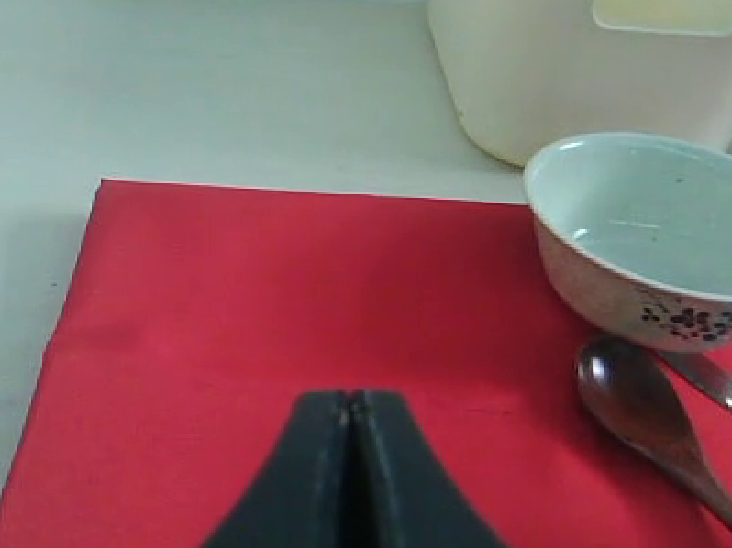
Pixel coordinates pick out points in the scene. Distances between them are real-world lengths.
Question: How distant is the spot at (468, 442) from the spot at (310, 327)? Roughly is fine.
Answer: Looks like 0.08m.

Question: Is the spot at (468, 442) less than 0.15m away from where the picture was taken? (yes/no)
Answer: no

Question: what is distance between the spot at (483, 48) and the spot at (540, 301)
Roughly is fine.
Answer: About 0.16m, straight-line.

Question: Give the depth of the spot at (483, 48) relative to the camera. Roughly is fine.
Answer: Estimated at 0.49m.

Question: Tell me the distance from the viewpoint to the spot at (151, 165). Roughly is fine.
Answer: The camera is 0.48m from the spot at (151, 165).

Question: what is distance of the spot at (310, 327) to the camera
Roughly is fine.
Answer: Looks like 0.37m.

